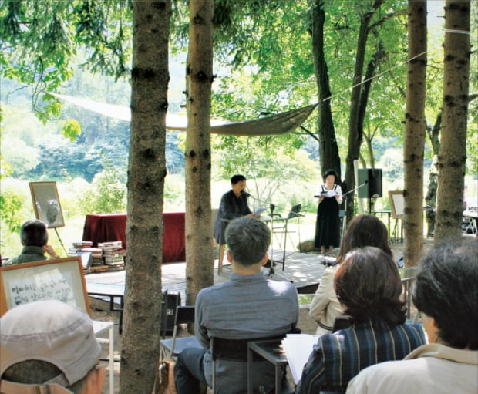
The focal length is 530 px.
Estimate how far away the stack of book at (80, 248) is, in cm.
825.8
